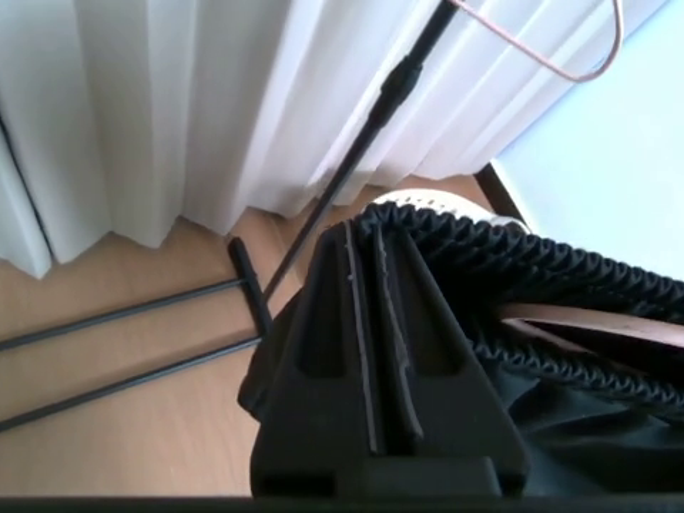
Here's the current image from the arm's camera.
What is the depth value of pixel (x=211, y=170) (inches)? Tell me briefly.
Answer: I'd estimate 41.3 in.
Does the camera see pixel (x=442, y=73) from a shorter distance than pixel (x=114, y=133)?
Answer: no
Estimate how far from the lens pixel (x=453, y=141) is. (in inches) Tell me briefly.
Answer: Depth: 56.4 in.
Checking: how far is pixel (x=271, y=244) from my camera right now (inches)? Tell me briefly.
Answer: 52.6 in.
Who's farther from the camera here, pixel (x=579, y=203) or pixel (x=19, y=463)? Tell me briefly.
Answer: Pixel (x=579, y=203) is farther.
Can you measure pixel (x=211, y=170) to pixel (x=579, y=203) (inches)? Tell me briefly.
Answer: It comes to 44.2 in.
